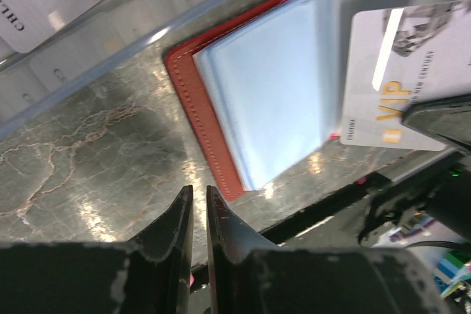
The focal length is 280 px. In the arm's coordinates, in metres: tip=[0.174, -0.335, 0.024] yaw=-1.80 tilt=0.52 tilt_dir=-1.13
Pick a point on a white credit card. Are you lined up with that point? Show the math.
White credit card: pixel (411, 63)
Spot straight below the gripper: (187, 175)
Gap right in the image ≈ 0.093 m
Gap up in the image ≈ 0.064 m
Image right, in the arm's axes = (cos(yaw), sin(yaw)) = (cos(-1.80), sin(-1.80)) = (-0.227, -0.974)
Image up, in the arm's axes = (-sin(yaw), cos(yaw)) = (0.974, -0.227)
Move = gap right × image right + gap up × image up = 0.093 × (-0.227, -0.974) + 0.064 × (0.974, -0.227) = (0.041, -0.105) m
New position = tip + move = (0.174, -0.335) + (0.041, -0.105) = (0.215, -0.440) m
Length of the move = √(0.041² + (-0.105)²) = 0.113 m
Lined up (within 0.02 m)? 0.113 ≥ 0.02, so no
